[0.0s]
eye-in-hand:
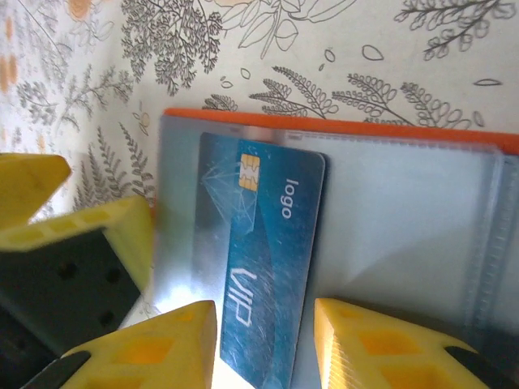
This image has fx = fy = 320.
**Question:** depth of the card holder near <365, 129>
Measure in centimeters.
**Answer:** 8.9

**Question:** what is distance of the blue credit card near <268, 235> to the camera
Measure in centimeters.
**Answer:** 10.6

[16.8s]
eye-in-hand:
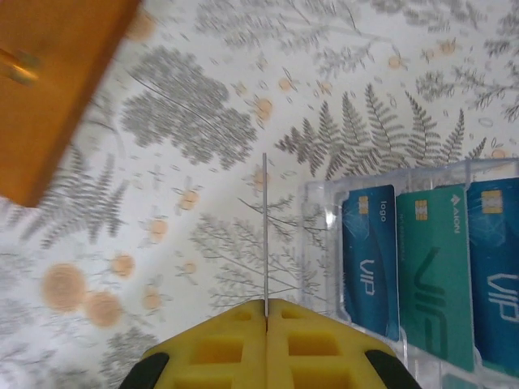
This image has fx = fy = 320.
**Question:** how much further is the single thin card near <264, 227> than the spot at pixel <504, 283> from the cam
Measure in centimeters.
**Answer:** 11.1

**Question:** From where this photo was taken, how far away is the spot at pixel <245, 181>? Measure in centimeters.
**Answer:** 25.8

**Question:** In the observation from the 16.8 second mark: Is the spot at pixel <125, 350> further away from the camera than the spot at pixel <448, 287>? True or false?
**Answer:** true

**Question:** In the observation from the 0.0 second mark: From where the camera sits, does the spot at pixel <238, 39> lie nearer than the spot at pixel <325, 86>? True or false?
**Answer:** false

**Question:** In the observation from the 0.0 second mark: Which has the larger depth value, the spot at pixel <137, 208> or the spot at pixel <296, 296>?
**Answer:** spot at pixel <137, 208>

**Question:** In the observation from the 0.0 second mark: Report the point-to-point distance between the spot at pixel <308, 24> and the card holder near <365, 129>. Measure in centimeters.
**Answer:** 3.9

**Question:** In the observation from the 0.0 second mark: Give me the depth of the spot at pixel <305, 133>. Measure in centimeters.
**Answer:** 9.8

